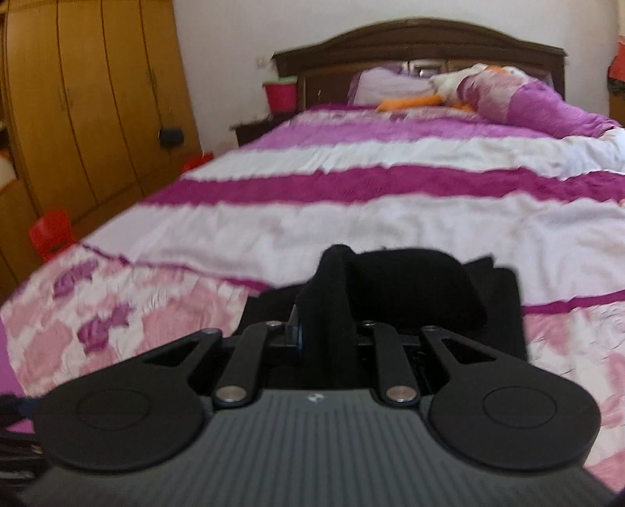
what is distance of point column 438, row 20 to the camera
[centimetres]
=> 138.1
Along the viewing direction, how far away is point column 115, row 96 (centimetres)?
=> 152.4
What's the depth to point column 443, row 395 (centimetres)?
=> 5.3
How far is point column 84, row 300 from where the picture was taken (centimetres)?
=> 32.5
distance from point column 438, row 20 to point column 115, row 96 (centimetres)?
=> 229.0
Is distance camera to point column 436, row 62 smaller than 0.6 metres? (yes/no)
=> no
